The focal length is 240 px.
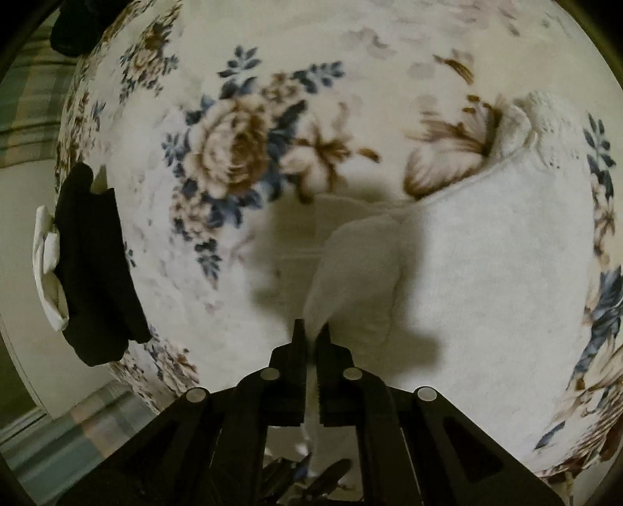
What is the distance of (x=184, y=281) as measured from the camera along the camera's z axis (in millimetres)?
289

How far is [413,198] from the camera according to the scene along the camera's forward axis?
154 mm

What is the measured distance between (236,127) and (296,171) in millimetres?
85

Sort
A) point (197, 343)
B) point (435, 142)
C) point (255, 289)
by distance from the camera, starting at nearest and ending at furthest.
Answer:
point (435, 142), point (255, 289), point (197, 343)

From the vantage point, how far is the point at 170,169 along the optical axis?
0.816ft

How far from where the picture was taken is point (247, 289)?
0.803ft

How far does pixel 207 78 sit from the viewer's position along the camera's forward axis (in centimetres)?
19.9

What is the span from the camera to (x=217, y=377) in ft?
1.077

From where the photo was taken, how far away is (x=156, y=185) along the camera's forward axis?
0.875 feet

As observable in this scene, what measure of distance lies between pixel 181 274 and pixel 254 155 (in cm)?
18.9

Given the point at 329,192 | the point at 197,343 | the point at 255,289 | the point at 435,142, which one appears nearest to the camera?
the point at 435,142

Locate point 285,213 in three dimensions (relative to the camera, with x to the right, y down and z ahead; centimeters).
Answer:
(-2.0, -4.3, 20.2)

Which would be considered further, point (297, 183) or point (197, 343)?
point (197, 343)

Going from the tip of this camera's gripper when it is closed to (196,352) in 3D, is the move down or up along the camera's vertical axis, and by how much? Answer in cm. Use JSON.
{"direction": "down", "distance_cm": 10.5}

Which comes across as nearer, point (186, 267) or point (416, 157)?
point (416, 157)

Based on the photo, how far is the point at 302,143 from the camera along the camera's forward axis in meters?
0.180

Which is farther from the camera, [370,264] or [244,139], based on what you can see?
[244,139]

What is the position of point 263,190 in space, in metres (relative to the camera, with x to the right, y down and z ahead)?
(-0.041, -0.066, 0.206)

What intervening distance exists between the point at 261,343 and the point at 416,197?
21.8 cm

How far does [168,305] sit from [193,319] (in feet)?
0.207

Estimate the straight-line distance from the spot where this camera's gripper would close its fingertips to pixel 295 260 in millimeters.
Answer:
79

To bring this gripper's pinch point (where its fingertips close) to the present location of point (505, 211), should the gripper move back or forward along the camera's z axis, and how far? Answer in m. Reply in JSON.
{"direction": "back", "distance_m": 0.024}

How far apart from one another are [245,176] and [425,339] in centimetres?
20.4

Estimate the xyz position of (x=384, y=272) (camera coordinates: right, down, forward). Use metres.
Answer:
(0.046, 0.005, 0.141)

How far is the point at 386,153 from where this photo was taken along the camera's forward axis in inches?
6.09

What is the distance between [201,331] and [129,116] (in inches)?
15.33

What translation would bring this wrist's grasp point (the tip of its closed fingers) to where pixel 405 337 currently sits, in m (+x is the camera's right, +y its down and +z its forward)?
(0.065, 0.014, 0.020)
